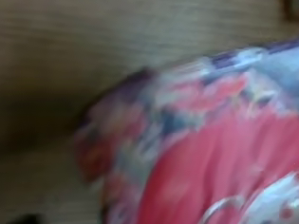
Input: If I'm looking through this camera, how far away is the red pack at (x=283, y=189) in meters?
Output: From the lens, the red pack at (x=283, y=189) is about 0.090 m away.
Input: So which is further, the point at (x=106, y=182) or the point at (x=77, y=188)?
Output: Between the point at (x=106, y=182) and the point at (x=77, y=188), the more distant from the lens is the point at (x=77, y=188).
Input: How far apart are the red pack at (x=283, y=189) and the point at (x=273, y=68) in real space, point to point in meters?
Output: The estimated distance from the point at (x=273, y=68) to the red pack at (x=283, y=189) is 0.037 m.
